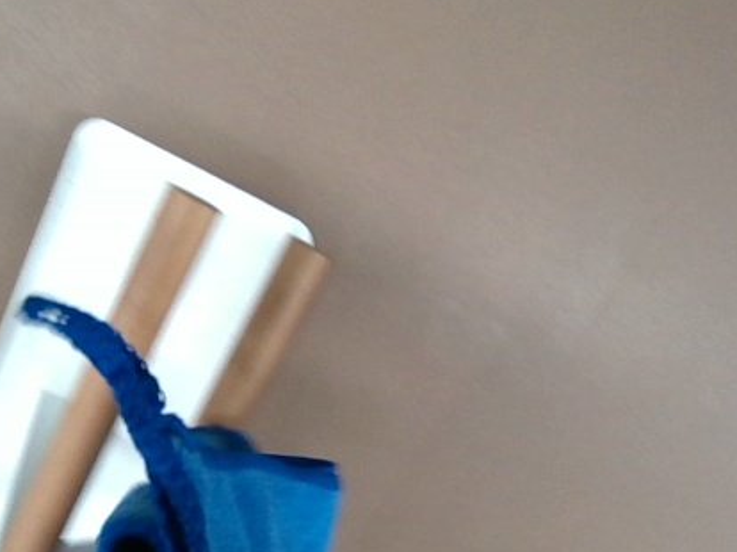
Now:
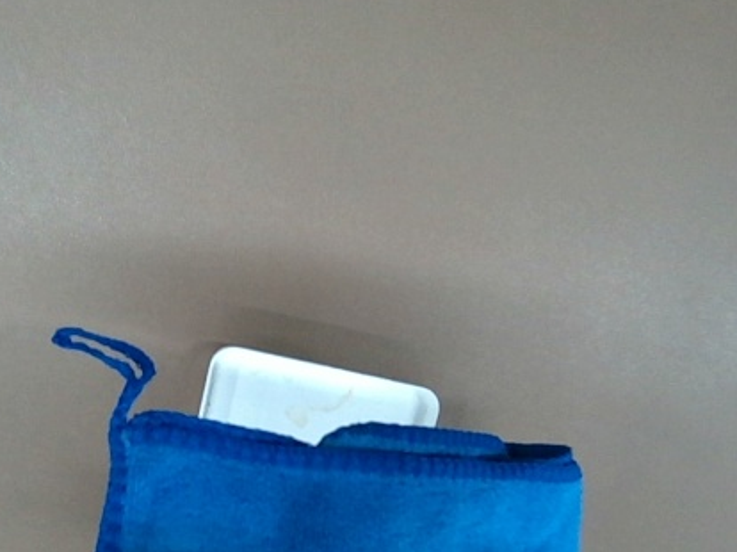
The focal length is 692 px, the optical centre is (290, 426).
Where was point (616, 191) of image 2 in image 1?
[535, 67]
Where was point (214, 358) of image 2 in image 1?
[78, 129]
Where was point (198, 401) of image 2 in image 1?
[55, 174]
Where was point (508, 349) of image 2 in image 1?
[391, 207]
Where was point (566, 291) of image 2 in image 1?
[462, 160]
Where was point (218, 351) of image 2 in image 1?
[84, 121]
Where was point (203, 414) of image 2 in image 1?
[56, 189]
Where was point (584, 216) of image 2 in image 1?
[498, 85]
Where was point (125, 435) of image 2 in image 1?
moved
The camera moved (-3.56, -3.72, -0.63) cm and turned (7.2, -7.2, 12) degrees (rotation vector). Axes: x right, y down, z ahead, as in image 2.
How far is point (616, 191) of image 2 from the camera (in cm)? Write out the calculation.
Match in image 1: (535, 67)
Lens distortion: small
Corrected for the turn = (535, 67) rotated by (-7.2, 7.2, -12) degrees = (547, 107)
Parallax in y = 107 - 191 = -84 px
Pixels from centre = 107 - 426 = -319 px
Depth = (focal length * move down - pixels from centre * move ahead) / parallax = (692 * (-3.72) - (-319) * (-0.63)) / (-84) = (-2574.24 - 200.97) / (-84) = -2775.21 / (-84) = 33.0 cm
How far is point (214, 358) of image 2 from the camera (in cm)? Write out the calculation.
Match in image 1: (78, 129)
Lens distortion: small
Corrected for the turn = (78, 129) rotated by (-7.2, 7.2, -12) degrees = (132, 272)
Parallax in y = 272 - 358 = -86 px
Pixels from centre = 272 - 426 = -154 px
Depth = (focal length * move down - pixels from centre * move ahead) / parallax = (692 * (-3.72) - (-154) * (-0.63)) / (-86) = (-2574.24 - 97.02) / (-86) = -2671.26 / (-86) = 31.1 cm
